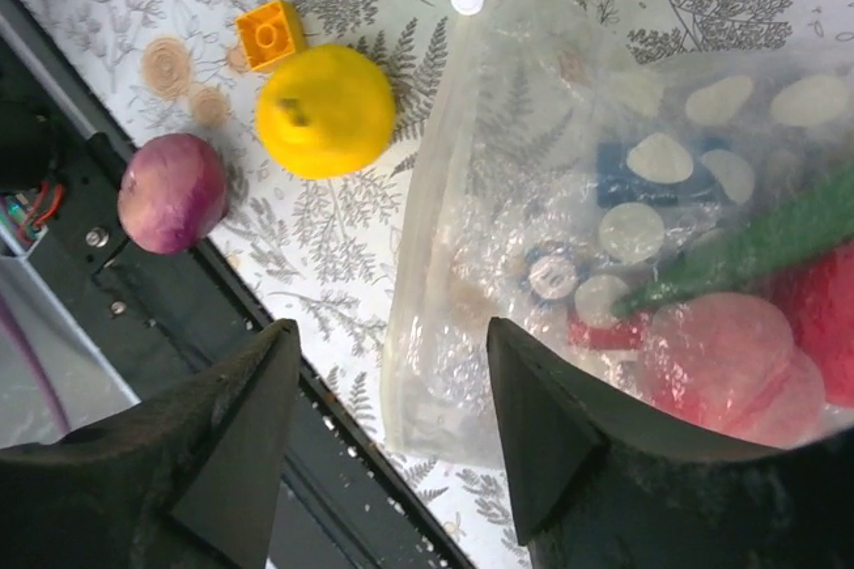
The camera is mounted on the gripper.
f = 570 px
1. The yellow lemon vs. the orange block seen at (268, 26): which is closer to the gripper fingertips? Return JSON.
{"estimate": "yellow lemon"}
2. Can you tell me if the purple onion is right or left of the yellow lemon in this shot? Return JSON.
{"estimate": "left"}
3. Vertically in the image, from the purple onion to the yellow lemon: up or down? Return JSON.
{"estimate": "up"}
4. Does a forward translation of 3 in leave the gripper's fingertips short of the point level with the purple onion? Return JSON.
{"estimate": true}
